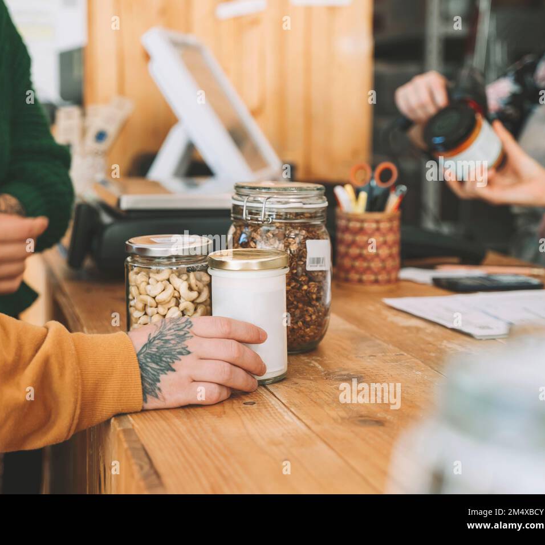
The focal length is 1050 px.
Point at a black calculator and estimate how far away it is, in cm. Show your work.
Location: (488, 283)
Opposite edges: (434, 283), (543, 283)
Apparent size = 543 - 434 = 109 px
Real size ≈ 14.7 cm
Distance from the camera = focal length * real size / apparent size = 1050 * 14.7 / 109 = 141.6 cm
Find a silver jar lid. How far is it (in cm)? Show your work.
Location: (279, 196)
Opposite edges: (233, 196), (325, 196)
Apparent size = 325 - 233 = 92 px
Real size ≈ 9.7 cm
Distance from the camera = focal length * real size / apparent size = 1050 * 9.7 / 92 = 110.7 cm
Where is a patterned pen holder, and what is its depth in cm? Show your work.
Location: (367, 249)
Opposite edges: (366, 212), (369, 287)
Apparent size = sqrt((369 - 366)^2 + (287 - 212)^2) = 75 px
Real size ≈ 10.5 cm
Distance from the camera = focal length * real size / apparent size = 1050 * 10.5 / 75 = 147.0 cm
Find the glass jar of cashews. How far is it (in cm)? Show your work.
Location: (166, 278)
Opposite edges: (127, 329), (200, 236)
Apparent size = sqrt((200 - 127)^2 + (329 - 236)^2) = 118 px
Real size ≈ 11.8 cm
Distance from the camera = focal length * real size / apparent size = 1050 * 11.8 / 118 = 105.0 cm
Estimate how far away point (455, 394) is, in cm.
67.4
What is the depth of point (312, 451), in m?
0.886
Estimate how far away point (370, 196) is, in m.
1.493
